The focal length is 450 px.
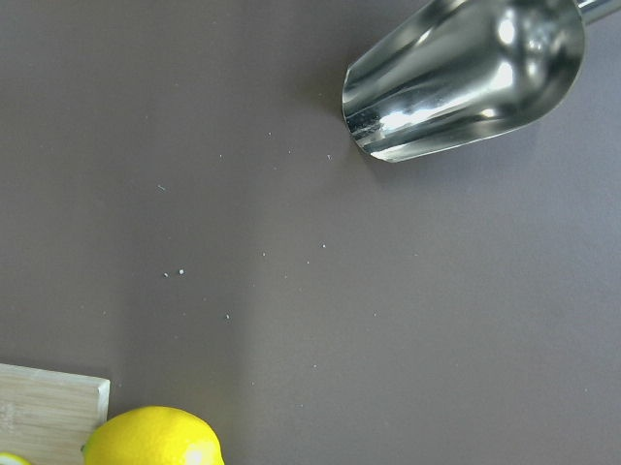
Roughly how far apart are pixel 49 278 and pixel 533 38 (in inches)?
14.37

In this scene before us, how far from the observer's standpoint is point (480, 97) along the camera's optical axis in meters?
0.29

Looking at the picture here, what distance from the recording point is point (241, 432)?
329 millimetres

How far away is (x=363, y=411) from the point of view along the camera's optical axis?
0.33 m

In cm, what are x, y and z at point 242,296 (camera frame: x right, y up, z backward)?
(-5.0, -4.7, -32.2)

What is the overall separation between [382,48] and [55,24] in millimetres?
226

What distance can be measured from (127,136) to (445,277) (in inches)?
9.72

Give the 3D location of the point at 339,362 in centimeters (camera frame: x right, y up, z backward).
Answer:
(2.0, -9.6, -32.6)

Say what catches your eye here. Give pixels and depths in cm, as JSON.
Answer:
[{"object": "metal scoop", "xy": [466, 73], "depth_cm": 28.9}]

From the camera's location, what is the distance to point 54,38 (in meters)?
0.31

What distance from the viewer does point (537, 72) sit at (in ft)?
0.94

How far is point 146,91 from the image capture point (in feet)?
1.03

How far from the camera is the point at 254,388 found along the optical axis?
1.072ft

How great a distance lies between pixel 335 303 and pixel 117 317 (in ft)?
0.51

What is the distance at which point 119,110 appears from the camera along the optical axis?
1.029 feet
